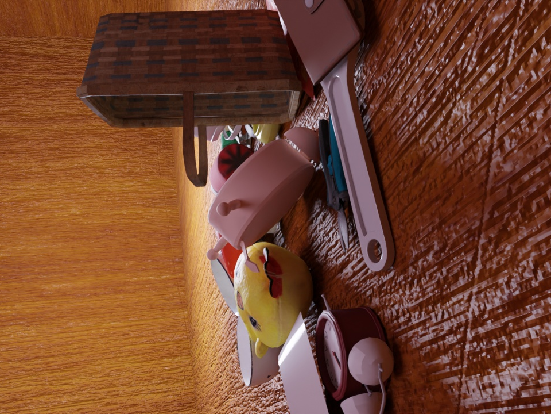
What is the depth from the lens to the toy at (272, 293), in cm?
69.2
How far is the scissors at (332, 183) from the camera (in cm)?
53.7
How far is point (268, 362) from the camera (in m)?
0.794
